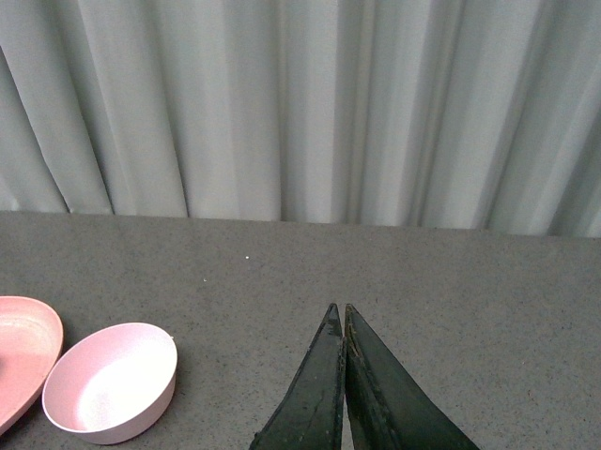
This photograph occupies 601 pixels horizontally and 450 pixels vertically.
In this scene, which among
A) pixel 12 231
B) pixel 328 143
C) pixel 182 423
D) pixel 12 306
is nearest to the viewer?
pixel 182 423

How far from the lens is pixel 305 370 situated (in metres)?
0.07

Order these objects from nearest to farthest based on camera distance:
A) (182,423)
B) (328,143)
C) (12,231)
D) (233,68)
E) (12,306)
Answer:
(182,423) → (12,306) → (233,68) → (328,143) → (12,231)

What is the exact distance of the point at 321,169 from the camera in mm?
637

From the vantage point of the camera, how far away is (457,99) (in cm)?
59.0

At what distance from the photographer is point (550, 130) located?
0.59m

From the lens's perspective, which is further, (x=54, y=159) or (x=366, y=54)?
(x=54, y=159)

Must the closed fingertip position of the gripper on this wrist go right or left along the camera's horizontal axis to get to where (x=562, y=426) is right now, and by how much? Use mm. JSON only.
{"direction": "right", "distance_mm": 247}

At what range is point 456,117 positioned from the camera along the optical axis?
1.975 ft

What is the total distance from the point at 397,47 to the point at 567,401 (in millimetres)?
492

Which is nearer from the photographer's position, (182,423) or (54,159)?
(182,423)

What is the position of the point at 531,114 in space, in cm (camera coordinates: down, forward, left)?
(-18.5, 59.6, -37.1)

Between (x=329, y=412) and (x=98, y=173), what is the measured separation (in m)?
0.72

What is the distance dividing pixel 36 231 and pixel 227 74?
1.455 ft

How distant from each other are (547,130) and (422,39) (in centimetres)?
25.7

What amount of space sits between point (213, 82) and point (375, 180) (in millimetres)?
314

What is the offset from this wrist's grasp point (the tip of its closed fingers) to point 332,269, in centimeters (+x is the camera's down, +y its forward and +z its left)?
(3.8, 46.7, -4.0)

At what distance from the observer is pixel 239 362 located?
42.3cm

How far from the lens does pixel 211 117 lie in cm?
59.5

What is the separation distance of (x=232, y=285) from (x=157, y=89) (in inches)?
12.72

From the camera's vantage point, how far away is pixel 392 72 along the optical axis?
564 mm

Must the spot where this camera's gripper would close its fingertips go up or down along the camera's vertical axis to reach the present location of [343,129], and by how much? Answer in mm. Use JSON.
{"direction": "up", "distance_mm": 184}

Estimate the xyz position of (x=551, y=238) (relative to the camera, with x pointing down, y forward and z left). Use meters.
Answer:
(0.016, 0.641, -0.433)

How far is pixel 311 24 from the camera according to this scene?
0.52 m

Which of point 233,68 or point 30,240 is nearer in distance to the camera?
point 233,68

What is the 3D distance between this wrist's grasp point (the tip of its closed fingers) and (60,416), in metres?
0.36

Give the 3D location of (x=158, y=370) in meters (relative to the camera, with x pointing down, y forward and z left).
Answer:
(0.152, 0.399, 0.153)
